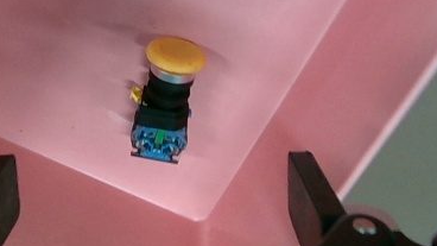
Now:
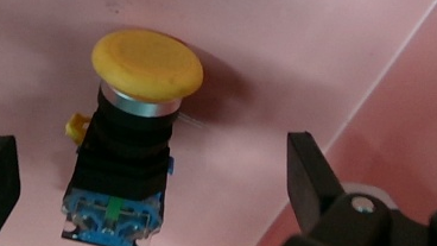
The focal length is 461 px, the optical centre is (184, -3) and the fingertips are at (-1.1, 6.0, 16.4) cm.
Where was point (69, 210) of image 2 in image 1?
[135, 139]
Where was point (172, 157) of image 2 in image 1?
[190, 108]
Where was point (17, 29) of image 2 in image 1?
[99, 39]
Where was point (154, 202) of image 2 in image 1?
[182, 132]
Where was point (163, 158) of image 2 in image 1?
[185, 108]
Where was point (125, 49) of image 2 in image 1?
[163, 48]
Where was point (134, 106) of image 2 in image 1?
[170, 78]
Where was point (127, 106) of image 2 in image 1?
[166, 78]
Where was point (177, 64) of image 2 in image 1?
[192, 55]
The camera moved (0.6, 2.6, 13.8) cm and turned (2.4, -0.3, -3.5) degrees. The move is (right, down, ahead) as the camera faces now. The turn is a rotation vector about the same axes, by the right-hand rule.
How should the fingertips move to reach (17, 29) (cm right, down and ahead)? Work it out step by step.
Same point in image 1: (99, 39)
Lens distortion: small
With the camera's turn undone = (99, 39) rotated by (-2.4, 0.3, 3.5) degrees = (98, 53)
Parallax in x = 98 − 17 = 81 px
Pixels from centre = 98 − 184 = -86 px
Depth = (focal length × move right − pixels from centre × move ahead) / parallax = (461 × 0.6 − (-86) × 13.8) / 81 = (276.6 − (-1186.8)) / 81 = 1463.4 / 81 = 18.1 cm
Right of the camera = (x − centre x) × depth / focal length = (17 − 184) × 18.1 / 461 = -6.6 cm
Down from the camera = (y − centre y) × depth / focal length = (29 − (-3)) × 18.1 / 461 = 1.3 cm
From the fingertips = (right, down, depth) − fingertips = (-6.6, 1.3, 18.1) − (-1.1, 6.0, 16.4) = (-5.5, -4.7, 1.7) cm
Between the fingers? no
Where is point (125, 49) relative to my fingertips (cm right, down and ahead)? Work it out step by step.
Same point in image 1: (163, 48)
Lens distortion: small
With the camera's turn undone = (163, 48) rotated by (-2.4, 0.3, 3.5) degrees = (162, 66)
Parallax in x = 162 − 125 = 37 px
Pixels from centre = 162 − 184 = -22 px
Depth = (focal length × move right − pixels from centre × move ahead) / parallax = (461 × 0.6 − (-22) × 13.8) / 37 = (276.6 − (-303.6)) / 37 = 580.2 / 37 = 15.7 cm
Right of the camera = (x − centre x) × depth / focal length = (125 − 184) × 15.7 / 461 = -2.0 cm
Down from the camera = (y − centre y) × depth / focal length = (49 − (-3)) × 15.7 / 461 = 1.8 cm
From the fingertips = (right, down, depth) − fingertips = (-2.0, 1.8, 15.7) − (-1.1, 6.0, 16.4) = (-0.9, -4.2, -0.7) cm
Between the fingers? no
